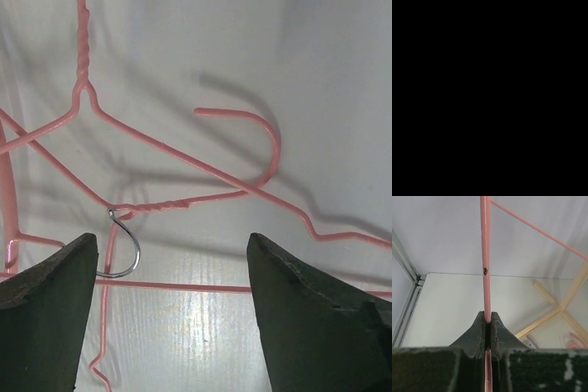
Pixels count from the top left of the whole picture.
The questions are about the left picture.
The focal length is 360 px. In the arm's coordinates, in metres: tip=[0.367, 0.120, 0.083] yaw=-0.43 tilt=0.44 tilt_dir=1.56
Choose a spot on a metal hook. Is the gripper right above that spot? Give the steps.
Metal hook: at (137, 247)
Spot straight below the gripper: (195, 169)
Gap right in the image ≈ -0.037 m
Gap up in the image ≈ -0.060 m
Image right, in the arm's axes = (cos(yaw), sin(yaw)) = (cos(-0.43), sin(-0.43)) = (0.909, -0.417)
Image up, in the arm's axes = (-sin(yaw), cos(yaw)) = (0.417, 0.909)
Move = gap right × image right + gap up × image up = -0.037 × (0.909, -0.417) + (-0.060) × (0.417, 0.909) = (-0.059, -0.039) m
New position = tip + move = (0.367, 0.120) + (-0.059, -0.039) = (0.308, 0.081) m
Length of the move = √((-0.059)² + (-0.039)²) = 0.071 m
Lined up (within 0.02 m)? 0.071 ≥ 0.02, so no
